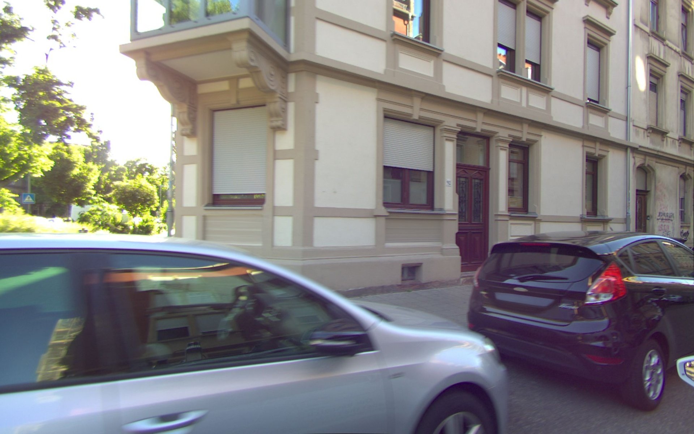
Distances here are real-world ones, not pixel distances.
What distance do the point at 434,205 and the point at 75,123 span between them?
1542cm

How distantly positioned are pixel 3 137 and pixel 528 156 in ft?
75.3

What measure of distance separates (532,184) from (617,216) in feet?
16.0

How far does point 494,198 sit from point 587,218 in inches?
180

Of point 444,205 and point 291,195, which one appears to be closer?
point 291,195

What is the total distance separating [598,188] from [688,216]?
25.4 ft

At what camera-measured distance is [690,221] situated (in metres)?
15.5

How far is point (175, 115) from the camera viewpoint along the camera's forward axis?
6.62 m

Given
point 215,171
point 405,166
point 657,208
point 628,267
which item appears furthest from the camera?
point 657,208

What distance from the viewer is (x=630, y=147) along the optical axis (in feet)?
40.4

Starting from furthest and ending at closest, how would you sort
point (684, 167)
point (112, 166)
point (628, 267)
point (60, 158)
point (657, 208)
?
1. point (112, 166)
2. point (60, 158)
3. point (684, 167)
4. point (657, 208)
5. point (628, 267)

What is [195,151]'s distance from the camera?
22.2ft

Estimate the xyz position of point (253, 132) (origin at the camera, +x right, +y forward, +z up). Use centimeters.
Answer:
(-178, 657, 154)

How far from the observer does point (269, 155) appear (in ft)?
20.3

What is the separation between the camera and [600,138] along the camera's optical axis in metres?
11.2

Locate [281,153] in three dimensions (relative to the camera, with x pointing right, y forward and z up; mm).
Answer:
(-1183, 6179, 1096)

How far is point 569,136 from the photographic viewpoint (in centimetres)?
1038

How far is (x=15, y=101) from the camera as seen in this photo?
1542 cm

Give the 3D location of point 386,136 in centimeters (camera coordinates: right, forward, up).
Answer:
(76, 722, 162)

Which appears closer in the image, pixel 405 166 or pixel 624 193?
pixel 405 166

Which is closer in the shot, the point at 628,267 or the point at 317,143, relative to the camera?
the point at 628,267

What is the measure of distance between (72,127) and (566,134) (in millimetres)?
18581

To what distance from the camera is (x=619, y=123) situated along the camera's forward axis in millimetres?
11788
